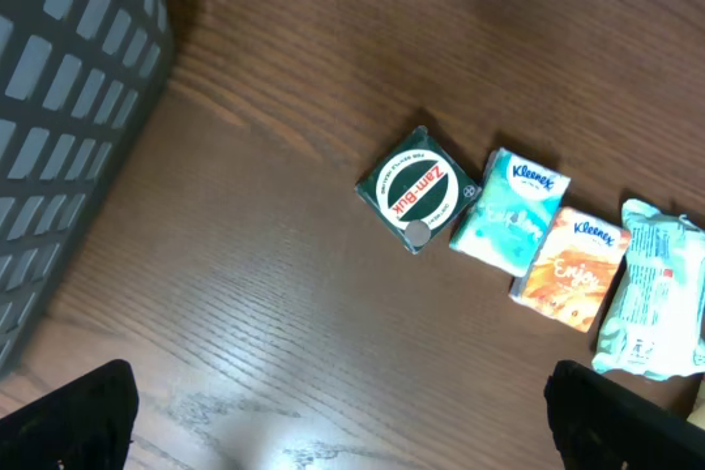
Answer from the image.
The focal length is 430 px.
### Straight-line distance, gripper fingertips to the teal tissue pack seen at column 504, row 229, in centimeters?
21.9 cm

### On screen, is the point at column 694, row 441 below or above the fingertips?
below

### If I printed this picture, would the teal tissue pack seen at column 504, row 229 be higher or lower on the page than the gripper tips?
higher

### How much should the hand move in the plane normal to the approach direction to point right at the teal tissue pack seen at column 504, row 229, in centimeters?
right by 11.1 cm, down by 4.7 cm

